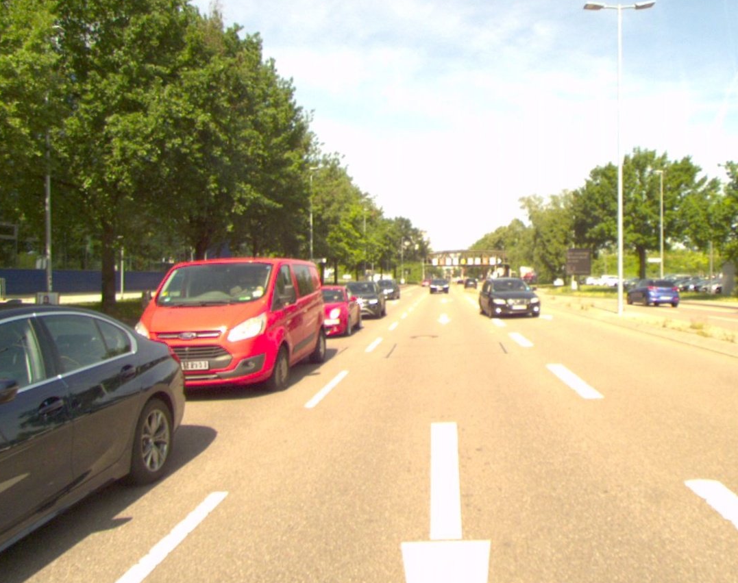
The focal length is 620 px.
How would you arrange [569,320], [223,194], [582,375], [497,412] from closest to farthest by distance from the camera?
[497,412], [582,375], [569,320], [223,194]

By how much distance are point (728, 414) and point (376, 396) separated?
15.0 feet

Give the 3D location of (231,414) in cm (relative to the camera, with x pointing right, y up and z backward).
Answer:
(-167, -156, -825)

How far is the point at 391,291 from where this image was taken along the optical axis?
47479mm

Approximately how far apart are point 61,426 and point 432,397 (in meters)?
5.40

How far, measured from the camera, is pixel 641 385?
860cm

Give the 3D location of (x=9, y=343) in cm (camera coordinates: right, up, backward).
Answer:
(-207, -30, -399)

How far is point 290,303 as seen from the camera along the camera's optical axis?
359 inches

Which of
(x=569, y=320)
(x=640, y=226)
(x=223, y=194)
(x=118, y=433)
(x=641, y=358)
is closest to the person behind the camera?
(x=118, y=433)

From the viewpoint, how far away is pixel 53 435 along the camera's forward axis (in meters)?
3.97

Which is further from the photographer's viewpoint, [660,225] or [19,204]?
[660,225]

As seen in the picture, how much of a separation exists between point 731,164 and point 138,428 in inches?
1600

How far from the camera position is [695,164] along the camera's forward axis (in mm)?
53006

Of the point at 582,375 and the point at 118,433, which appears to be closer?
the point at 118,433

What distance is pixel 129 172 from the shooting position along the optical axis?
24.7m

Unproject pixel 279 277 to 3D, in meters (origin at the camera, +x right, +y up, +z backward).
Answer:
(-1.26, 0.21, -9.69)

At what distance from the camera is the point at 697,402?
7322 millimetres

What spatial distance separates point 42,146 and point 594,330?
18.6m

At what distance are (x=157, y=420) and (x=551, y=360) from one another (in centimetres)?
804

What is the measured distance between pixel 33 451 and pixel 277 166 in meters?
34.1

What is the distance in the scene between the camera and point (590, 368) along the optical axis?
10414 mm

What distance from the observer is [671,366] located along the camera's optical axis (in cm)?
1000

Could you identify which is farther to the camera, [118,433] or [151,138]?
[151,138]
